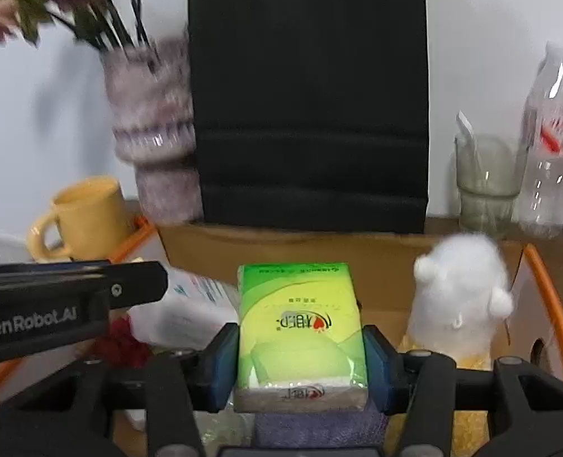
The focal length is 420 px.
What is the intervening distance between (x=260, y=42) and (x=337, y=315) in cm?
33.8

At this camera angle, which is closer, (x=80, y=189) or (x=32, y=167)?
(x=80, y=189)

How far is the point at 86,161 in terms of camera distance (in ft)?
2.365

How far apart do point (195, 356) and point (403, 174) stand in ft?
1.107

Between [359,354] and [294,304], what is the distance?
0.099ft

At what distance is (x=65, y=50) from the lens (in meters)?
0.631

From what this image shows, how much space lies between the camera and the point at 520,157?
16.53 inches

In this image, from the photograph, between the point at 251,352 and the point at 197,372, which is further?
the point at 251,352

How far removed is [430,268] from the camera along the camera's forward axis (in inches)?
7.91

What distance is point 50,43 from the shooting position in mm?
637

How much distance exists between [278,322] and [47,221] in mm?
417

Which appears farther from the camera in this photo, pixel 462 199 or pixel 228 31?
pixel 462 199

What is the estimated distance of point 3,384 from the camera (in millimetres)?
208

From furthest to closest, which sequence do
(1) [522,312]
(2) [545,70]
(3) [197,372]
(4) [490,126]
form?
(4) [490,126]
(2) [545,70]
(1) [522,312]
(3) [197,372]

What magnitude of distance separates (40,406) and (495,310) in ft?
0.646

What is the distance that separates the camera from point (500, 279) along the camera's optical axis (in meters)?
0.191

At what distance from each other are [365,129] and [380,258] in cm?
13.6

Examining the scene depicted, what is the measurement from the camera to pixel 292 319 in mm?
142

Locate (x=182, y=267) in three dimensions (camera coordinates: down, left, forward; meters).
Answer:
(0.038, 0.097, 0.399)

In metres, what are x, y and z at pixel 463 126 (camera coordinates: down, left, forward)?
(-0.125, -0.219, 0.460)

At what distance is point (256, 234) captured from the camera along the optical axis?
358mm

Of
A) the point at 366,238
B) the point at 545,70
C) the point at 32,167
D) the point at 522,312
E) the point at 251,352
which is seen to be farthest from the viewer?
the point at 32,167

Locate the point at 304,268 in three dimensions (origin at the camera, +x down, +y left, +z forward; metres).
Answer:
(0.016, -0.009, 0.163)
